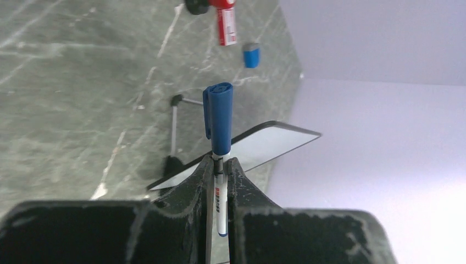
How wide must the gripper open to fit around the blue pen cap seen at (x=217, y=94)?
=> 1.4 centimeters
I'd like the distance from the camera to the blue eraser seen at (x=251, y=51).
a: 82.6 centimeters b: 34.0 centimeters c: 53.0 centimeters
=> c
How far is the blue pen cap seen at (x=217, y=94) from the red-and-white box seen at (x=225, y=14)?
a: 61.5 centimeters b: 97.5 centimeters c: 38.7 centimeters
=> c
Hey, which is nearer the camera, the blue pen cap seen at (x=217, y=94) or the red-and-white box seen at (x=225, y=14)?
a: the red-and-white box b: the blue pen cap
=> b
